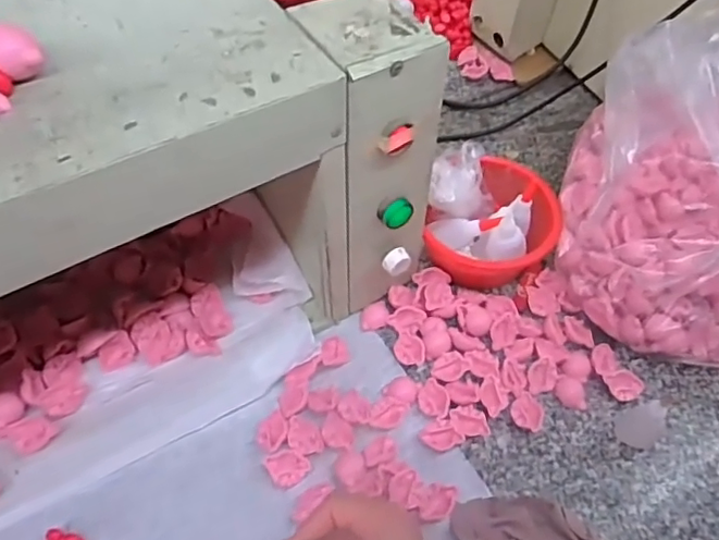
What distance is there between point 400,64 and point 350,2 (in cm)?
7.0

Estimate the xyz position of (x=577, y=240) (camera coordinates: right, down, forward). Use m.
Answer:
(0.222, -0.030, 0.613)

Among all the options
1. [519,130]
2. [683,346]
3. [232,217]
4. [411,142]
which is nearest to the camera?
[411,142]

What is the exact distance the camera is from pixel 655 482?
524 millimetres

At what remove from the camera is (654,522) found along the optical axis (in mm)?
503

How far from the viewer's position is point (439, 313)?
0.60 m

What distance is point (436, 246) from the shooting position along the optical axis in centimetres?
59.6

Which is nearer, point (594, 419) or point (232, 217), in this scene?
point (594, 419)

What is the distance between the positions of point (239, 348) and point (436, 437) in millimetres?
199

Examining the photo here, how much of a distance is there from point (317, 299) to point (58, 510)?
0.28 metres

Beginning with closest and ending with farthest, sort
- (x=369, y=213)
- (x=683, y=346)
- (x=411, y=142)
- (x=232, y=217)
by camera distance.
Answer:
1. (x=411, y=142)
2. (x=369, y=213)
3. (x=683, y=346)
4. (x=232, y=217)

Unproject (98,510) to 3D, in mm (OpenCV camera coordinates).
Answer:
(-207, 191, 501)

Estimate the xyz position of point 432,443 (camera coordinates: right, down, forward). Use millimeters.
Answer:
(64, 152, 533)

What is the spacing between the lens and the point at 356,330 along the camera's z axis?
0.61m

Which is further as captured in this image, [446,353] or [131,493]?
[446,353]

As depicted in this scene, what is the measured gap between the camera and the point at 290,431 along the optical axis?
535 mm

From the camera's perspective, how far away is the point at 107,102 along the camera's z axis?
0.36 metres

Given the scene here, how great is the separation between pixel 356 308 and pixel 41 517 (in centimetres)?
31.3

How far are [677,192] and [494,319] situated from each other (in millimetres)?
224

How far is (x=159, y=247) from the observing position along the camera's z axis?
24.41 inches

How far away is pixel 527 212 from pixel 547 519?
307 millimetres

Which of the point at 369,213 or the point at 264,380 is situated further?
the point at 264,380

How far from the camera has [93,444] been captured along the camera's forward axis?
52.7cm
